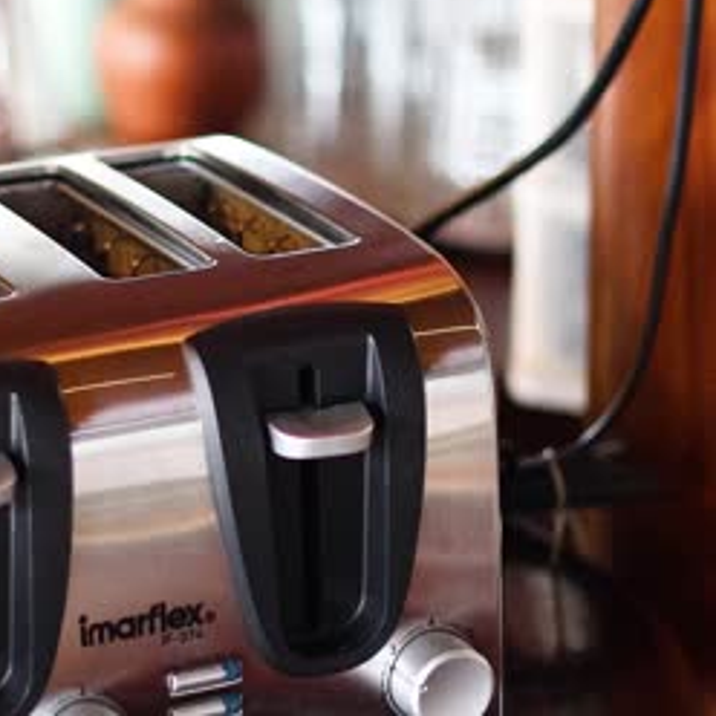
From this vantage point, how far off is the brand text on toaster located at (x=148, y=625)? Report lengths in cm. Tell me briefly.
Around 127 cm.
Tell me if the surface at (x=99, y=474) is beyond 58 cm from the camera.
Yes.
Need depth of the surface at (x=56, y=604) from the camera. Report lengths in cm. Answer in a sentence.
Its depth is about 126 cm.
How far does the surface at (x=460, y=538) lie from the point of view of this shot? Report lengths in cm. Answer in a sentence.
It's roughly 132 cm from the lens.
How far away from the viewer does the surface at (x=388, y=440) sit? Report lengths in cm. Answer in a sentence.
I'd estimate 129 cm.
